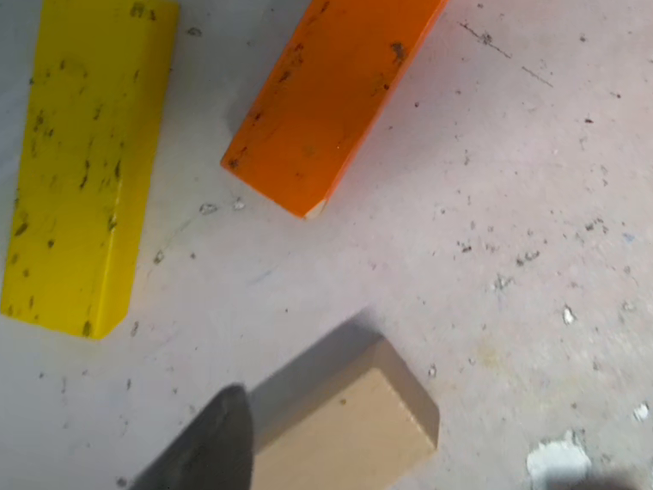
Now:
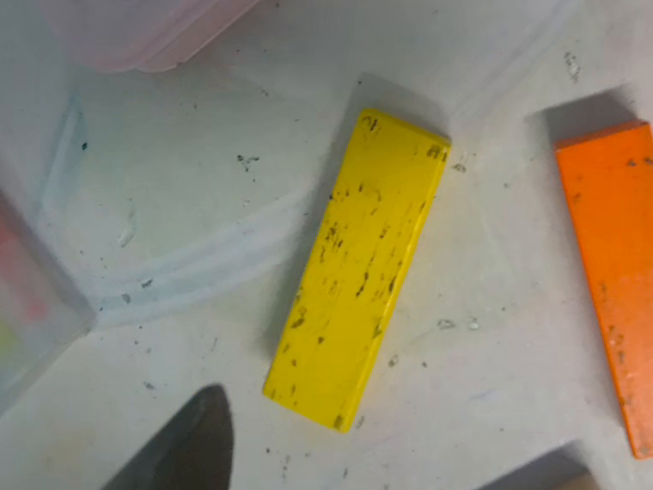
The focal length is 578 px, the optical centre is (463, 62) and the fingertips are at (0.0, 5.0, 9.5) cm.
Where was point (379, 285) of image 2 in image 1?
[104, 172]
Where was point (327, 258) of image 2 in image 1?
[40, 151]
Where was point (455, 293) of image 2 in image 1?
[212, 173]
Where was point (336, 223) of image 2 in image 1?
[42, 110]
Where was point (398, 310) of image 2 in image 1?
[151, 201]
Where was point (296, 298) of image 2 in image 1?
[16, 202]
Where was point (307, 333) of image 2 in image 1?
[34, 239]
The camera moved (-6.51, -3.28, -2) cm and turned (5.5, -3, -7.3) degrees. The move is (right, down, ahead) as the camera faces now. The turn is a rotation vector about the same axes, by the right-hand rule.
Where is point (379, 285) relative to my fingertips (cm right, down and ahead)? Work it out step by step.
Match in image 1: (104, 172)
Lens distortion: small
With the camera's turn undone = (104, 172) rotated by (-5.5, 3, 7.3) degrees = (124, 182)
Shift in x = 124 − 379 = -255 px
Pixels from centre = 124 − 463 = -339 px
Depth = (focal length × move right − pixels from centre × move ahead) / shift = (578 × (-6.51) − (-339) × (-2)) / (-255) = (-3762.78 − 678) / (-255) = -4440.78 / (-255) = 17.4 cm
Right of the camera ≈ -2.5 cm
Down from the camera ≈ 6.3 cm
Offset = (right, down, depth) − fingertips = (-2.5, 6.3, 17.4) − (0.0, 5.0, 9.5) = (-2.5, 1.3, 7.9) cm
Would the fingertips close on that exact spot? no
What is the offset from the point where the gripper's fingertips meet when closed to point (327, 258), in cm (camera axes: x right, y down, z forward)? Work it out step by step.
Match in image 1: (40, 151)
Lens distortion: small
With the camera's turn undone = (40, 151) rotated by (-5.5, 3, 7.3) degrees = (68, 152)
Shift in x = 68 − 327 = -259 px
Pixels from centre = 68 − 463 = -395 px
Depth = (focal length × move right − pixels from centre × move ahead) / shift = (578 × (-6.51) − (-395) × (-2)) / (-259) = (-3762.78 − 790) / (-259) = -4552.78 / (-259) = 17.6 cm
Right of the camera ≈ -4.1 cm
Down from the camera ≈ 5.6 cm
Offset = (right, down, depth) − fingertips = (-4.1, 5.6, 17.6) − (0.0, 5.0, 9.5) = (-4.1, 0.6, 8.1) cm
Would the fingertips close on that exact spot? no
